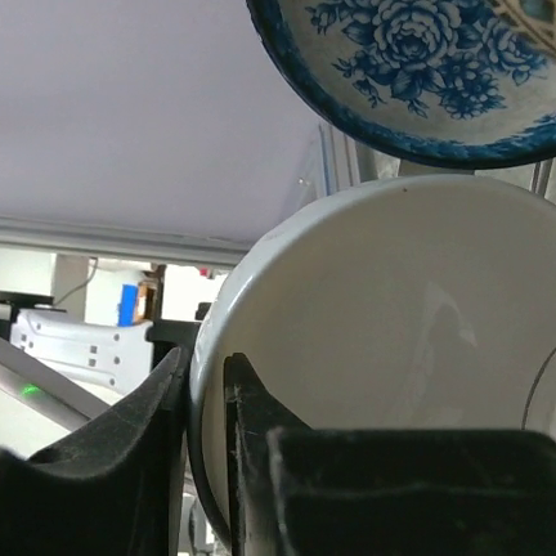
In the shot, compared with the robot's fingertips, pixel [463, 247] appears higher.
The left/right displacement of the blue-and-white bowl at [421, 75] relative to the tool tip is 6.5cm to the right.
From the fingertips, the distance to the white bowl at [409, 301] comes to 6.2cm.
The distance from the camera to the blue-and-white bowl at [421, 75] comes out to 16.3cm.
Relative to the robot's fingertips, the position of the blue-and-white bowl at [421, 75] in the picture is higher.
